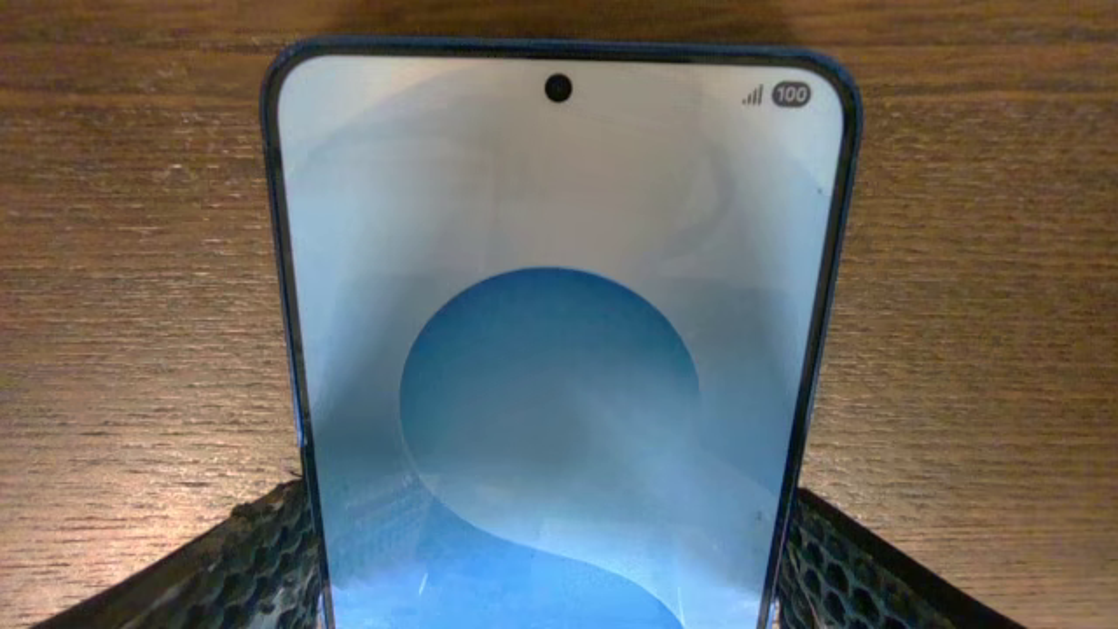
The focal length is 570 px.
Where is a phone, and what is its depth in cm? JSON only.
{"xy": [561, 201], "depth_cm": 7.1}
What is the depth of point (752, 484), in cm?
8.5
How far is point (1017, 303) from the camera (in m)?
0.088
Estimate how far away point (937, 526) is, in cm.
10.1
